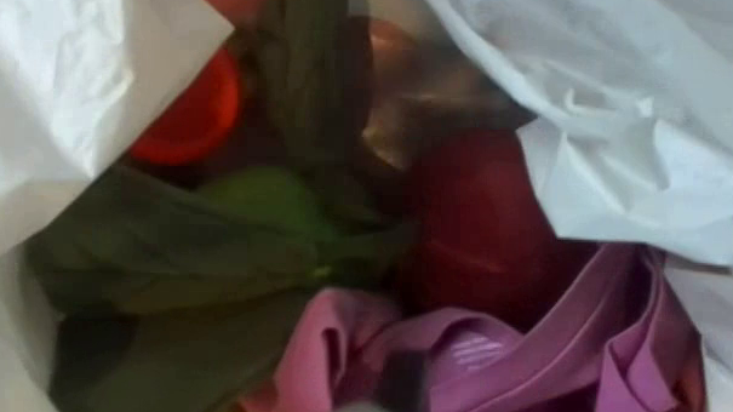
Relative to the camera, the spot at pixel 43,272 sits at a depth of 29.7 centimetres.
Relative to the camera, the spot at pixel 437,84 sits at a depth of 34.0 centimetres.
Relative to the camera, the spot at pixel 354,108 sits at a depth of 33.8 centimetres.
